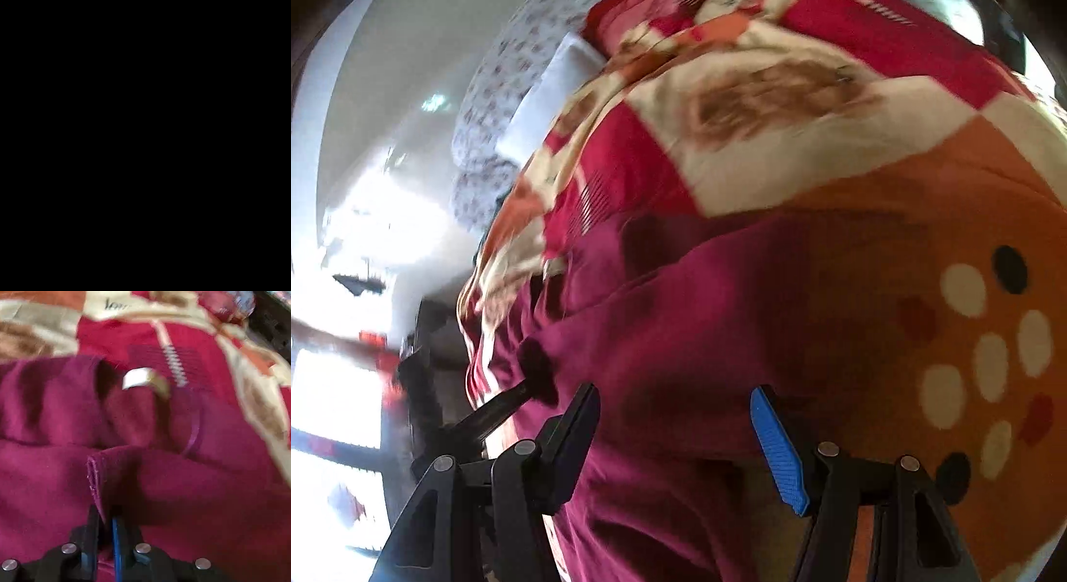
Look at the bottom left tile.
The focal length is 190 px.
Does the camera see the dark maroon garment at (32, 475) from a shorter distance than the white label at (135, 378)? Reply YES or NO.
YES
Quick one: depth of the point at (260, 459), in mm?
184 mm
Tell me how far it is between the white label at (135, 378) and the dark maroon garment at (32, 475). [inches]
4.9 in
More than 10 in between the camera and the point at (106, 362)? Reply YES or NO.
NO
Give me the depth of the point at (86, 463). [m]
0.122 m
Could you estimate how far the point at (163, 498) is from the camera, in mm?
128 mm
